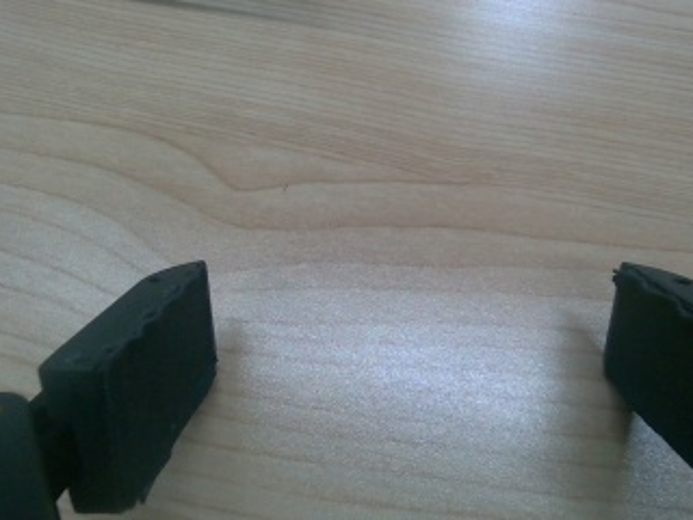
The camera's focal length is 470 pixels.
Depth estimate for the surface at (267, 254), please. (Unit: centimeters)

11.6 centimeters

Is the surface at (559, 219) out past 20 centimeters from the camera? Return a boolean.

false

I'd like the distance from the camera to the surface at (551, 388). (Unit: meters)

0.099 meters

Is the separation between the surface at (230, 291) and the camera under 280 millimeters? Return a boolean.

true

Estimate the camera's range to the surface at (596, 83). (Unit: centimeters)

13.9 centimeters

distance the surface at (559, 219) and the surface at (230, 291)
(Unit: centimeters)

8.4 centimeters

